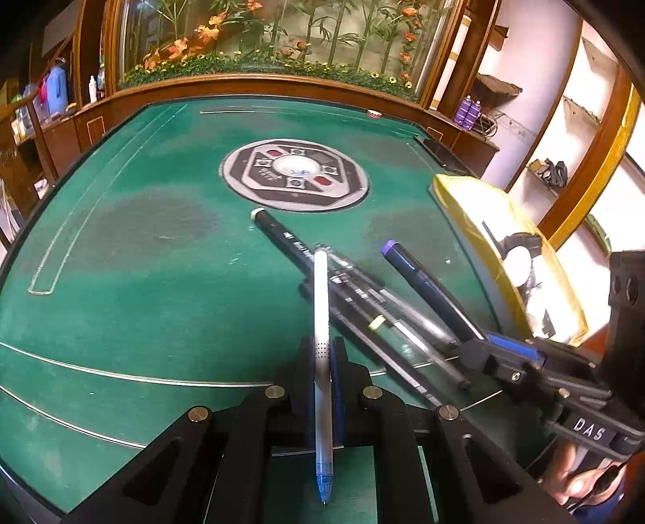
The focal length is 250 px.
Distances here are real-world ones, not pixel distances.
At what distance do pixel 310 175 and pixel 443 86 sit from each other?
1604 millimetres

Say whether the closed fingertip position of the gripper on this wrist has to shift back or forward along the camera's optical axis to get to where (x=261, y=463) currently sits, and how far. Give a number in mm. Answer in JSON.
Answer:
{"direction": "back", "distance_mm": 82}

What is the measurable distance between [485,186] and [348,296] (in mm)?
352

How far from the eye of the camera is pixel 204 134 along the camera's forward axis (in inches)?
13.19

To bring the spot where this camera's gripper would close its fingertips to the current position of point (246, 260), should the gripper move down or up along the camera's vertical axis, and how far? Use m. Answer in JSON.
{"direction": "up", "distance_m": 0.050}

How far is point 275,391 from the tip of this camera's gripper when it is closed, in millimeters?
54

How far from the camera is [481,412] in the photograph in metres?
0.151

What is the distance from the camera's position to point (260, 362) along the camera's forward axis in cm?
15.0

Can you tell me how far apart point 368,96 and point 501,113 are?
100.5 centimetres

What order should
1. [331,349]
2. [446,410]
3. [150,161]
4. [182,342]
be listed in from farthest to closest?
[150,161] > [182,342] > [331,349] > [446,410]

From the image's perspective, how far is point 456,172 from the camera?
17.33 inches

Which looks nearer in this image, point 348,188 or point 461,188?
point 348,188

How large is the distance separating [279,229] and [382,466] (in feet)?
0.615

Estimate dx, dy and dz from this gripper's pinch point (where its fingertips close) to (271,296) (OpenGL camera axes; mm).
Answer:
(-35, 21, -52)

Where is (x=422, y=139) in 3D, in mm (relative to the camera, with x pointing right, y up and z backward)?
(263, 351, -516)

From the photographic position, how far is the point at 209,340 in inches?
5.96

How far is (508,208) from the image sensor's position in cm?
34.6

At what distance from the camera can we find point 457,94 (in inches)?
41.61

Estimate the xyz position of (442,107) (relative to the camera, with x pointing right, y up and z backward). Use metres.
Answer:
(0.824, 1.135, -1.207)

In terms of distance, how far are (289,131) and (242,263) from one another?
0.310 meters

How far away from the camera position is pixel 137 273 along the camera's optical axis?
0.167 meters

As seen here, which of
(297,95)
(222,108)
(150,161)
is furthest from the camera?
(297,95)

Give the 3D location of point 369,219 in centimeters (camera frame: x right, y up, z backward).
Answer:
(5.6, 6.5, -26.4)

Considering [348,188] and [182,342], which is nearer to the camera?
[182,342]

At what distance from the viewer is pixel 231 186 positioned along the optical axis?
0.255 m

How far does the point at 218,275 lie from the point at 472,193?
0.393 meters

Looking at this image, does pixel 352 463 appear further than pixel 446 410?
Yes
